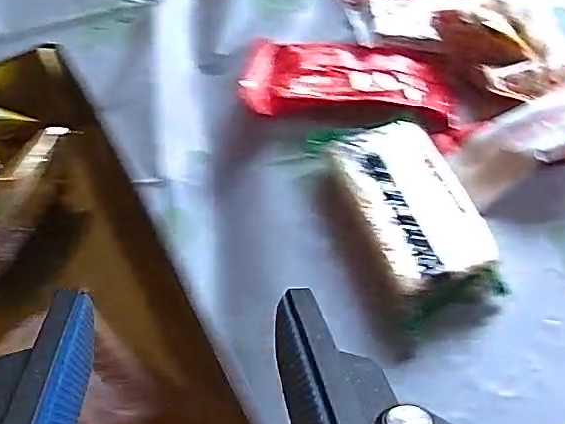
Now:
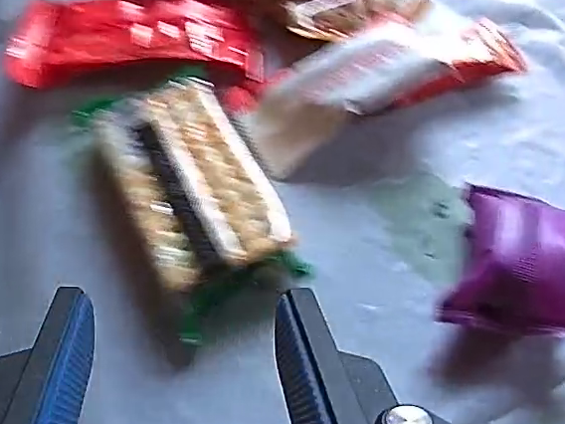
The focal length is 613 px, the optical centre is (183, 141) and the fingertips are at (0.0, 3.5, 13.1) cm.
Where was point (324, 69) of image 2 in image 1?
[518, 123]
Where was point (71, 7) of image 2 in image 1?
[292, 49]
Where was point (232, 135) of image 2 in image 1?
[445, 172]
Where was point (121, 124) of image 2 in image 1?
[353, 154]
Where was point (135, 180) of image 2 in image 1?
[367, 202]
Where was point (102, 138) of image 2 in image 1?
[336, 165]
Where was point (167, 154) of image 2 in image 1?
[393, 183]
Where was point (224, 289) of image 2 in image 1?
[440, 297]
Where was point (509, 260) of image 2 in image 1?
out of view
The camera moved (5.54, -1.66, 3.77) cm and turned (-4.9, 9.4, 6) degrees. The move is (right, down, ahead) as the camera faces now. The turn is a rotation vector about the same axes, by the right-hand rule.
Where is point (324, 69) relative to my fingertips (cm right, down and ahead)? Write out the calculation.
In image 1: (518, 123)
Lens distortion: too large to triangulate
Estimated depth ≈ 24.3 cm
Right of the camera = (x − centre x) × depth / focal length = (324 − 183) × 24.3 / 613 = 5.6 cm
Down from the camera = (y − centre y) × depth / focal length = (69 − 141) × 24.3 / 613 = -2.9 cm
Offset = (right, down, depth) − fingertips = (5.6, -2.9, 24.3) − (0.0, 3.5, 13.1) = (5.6, -6.4, 11.2) cm
Is that point where the fingertips would close? no
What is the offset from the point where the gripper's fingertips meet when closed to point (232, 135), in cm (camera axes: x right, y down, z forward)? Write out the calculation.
In image 1: (445, 172)
Lens distortion: too large to triangulate
Estimated depth ≈ 23.4 cm
Right of the camera = (x − centre x) × depth / focal length = (232 − 183) × 23.4 / 613 = 1.9 cm
Down from the camera = (y − centre y) × depth / focal length = (135 − 141) × 23.4 / 613 = -0.2 cm
Offset = (right, down, depth) − fingertips = (1.9, -0.2, 23.4) − (0.0, 3.5, 13.1) = (1.9, -3.7, 10.3) cm
Is that point where the fingertips would close? no
